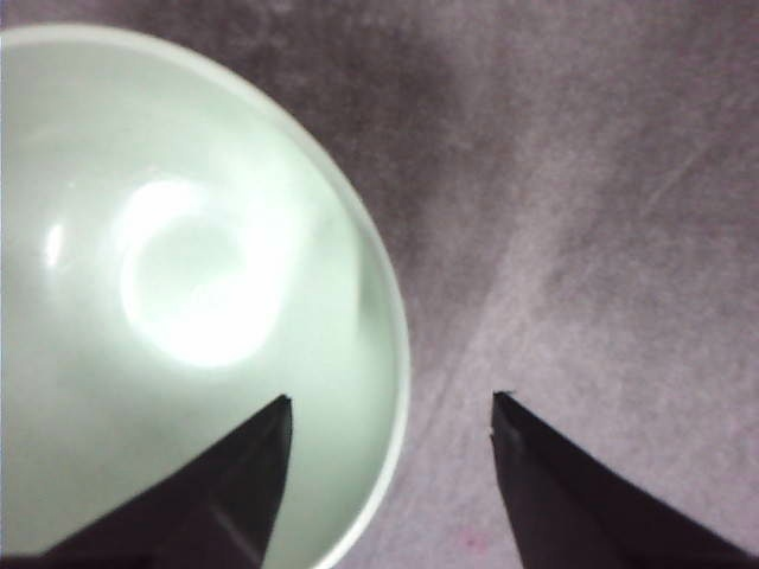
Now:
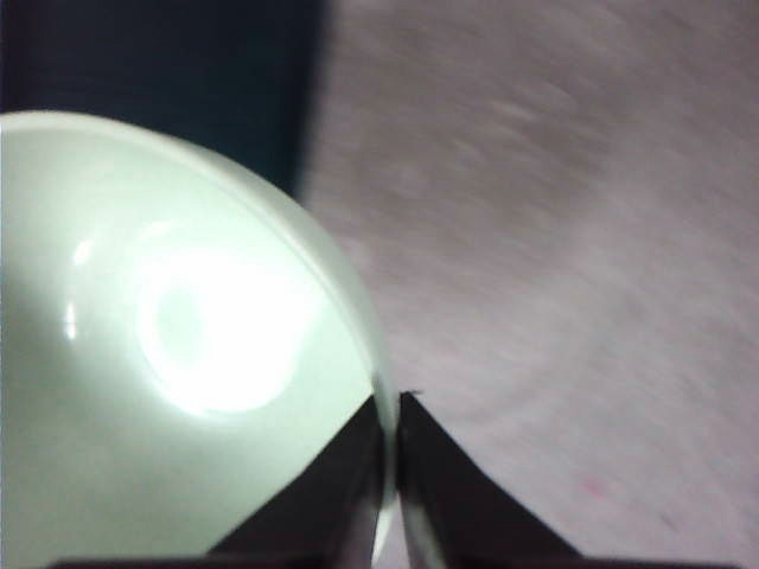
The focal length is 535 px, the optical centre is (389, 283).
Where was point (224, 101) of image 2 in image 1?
out of view
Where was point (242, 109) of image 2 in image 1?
out of view
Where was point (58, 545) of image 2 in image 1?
out of view
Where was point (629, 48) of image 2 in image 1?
out of view
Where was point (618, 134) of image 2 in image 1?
[428, 21]
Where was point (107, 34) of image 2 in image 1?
out of view
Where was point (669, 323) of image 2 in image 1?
[554, 300]
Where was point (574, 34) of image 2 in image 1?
out of view
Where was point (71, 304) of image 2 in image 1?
out of view
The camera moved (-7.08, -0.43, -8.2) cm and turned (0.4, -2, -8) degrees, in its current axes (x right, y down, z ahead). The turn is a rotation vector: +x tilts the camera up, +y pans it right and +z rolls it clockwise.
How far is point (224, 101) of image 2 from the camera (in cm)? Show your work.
Same point in image 1: out of view, so can't triangulate
Depth ~ 24.8 cm
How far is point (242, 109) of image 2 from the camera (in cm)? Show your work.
Same point in image 1: out of view, so can't triangulate
Depth ~ 24.7 cm
